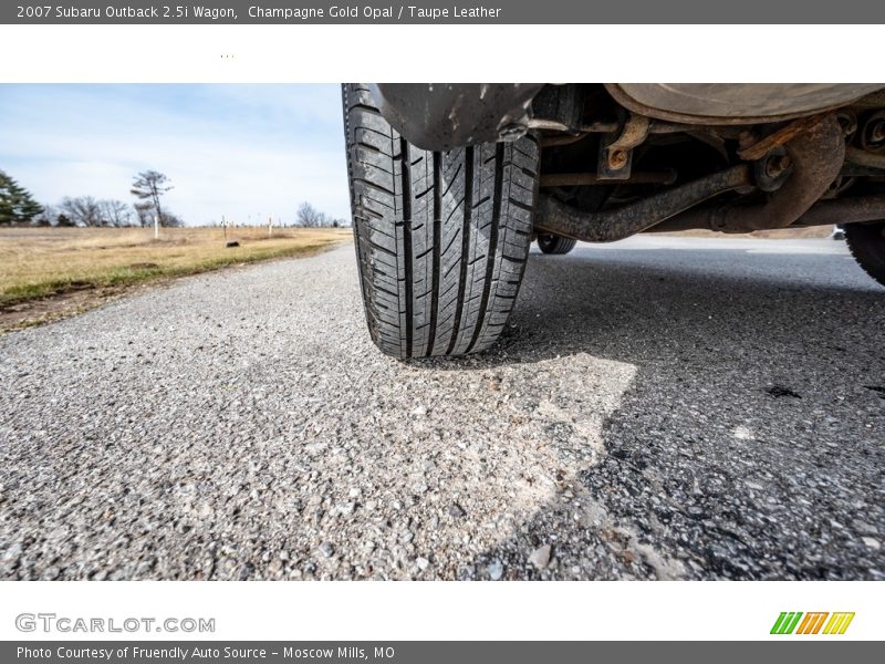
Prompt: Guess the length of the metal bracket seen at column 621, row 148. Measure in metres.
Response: ~0.096 m

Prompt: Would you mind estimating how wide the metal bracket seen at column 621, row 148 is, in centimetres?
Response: ~4.6 cm

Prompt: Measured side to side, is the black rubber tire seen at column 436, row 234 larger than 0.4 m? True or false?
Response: false

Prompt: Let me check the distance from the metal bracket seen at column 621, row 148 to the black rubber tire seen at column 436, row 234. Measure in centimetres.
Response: ~25.5 cm

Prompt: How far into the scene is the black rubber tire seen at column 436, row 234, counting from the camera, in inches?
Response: ~23.0 in

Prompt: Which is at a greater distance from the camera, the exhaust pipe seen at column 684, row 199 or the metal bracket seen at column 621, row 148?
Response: the exhaust pipe

